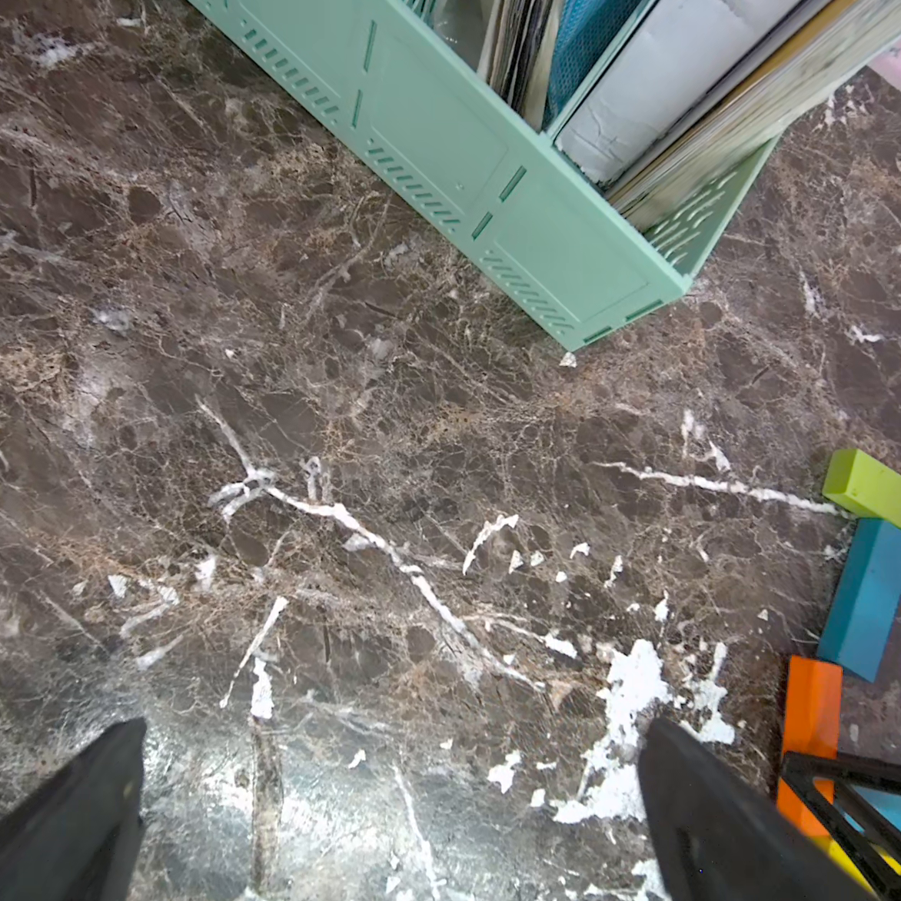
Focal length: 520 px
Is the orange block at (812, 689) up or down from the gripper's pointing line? down
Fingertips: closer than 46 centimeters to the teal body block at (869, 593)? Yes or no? yes
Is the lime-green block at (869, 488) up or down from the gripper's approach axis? down
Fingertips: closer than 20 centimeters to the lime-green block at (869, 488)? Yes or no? no
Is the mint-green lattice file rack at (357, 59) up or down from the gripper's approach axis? up
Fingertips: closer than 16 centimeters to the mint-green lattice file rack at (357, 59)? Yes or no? no
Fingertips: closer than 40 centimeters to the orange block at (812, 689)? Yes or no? yes
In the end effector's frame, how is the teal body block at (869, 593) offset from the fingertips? 28.9 centimeters to the right; 12.1 centimeters down; 18.3 centimeters forward
